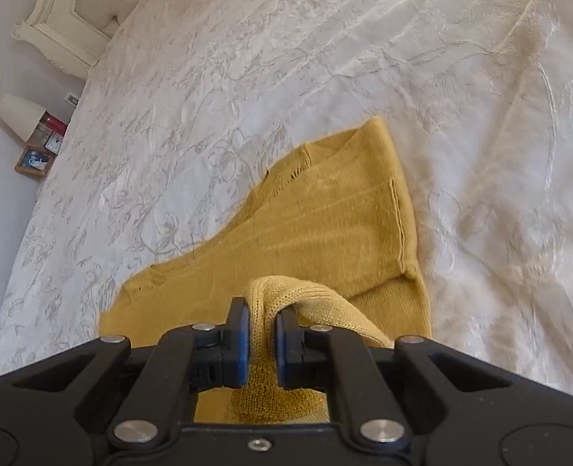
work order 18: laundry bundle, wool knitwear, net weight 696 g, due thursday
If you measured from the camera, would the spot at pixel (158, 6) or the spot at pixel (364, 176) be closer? the spot at pixel (364, 176)
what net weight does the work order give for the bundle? 696 g
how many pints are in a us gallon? 8 pints
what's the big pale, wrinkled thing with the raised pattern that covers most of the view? it's a white bedspread.
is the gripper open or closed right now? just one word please closed
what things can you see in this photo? there's a mustard knit garment on a white textured bedspread, a black gripper, and a lamp and a small framed picture in the background.
